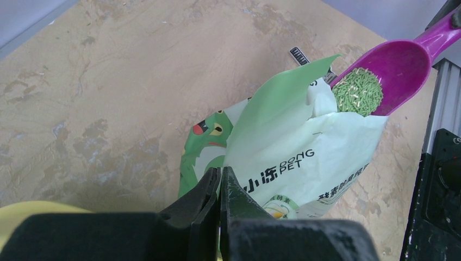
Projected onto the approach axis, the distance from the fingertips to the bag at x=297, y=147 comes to 31 millimetres.
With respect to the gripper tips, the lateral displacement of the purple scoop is 163 millimetres right.
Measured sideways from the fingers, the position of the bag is 56 millimetres right.
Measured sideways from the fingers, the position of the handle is 188 millimetres right.
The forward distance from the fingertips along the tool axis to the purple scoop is 114 millimetres.
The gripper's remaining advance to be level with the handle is 116 millimetres.
